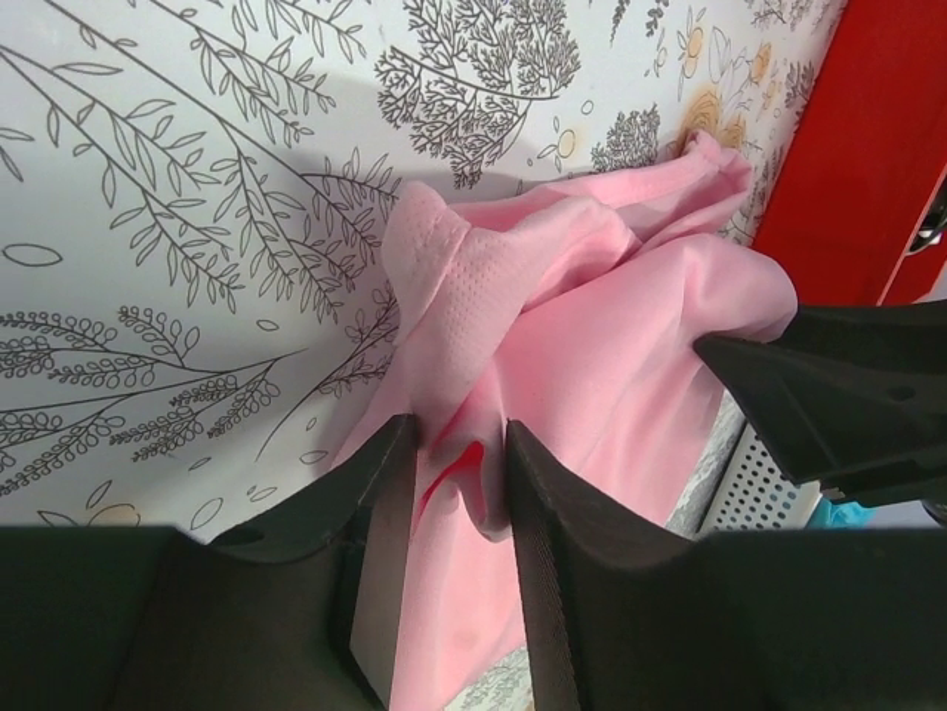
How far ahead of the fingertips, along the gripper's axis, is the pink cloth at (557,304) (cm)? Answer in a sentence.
To be level with the pink cloth, the gripper must still advance 5.1 cm.
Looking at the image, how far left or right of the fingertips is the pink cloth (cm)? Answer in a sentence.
The lateral offset of the pink cloth from the gripper fingertips is 3.2 cm to the right.
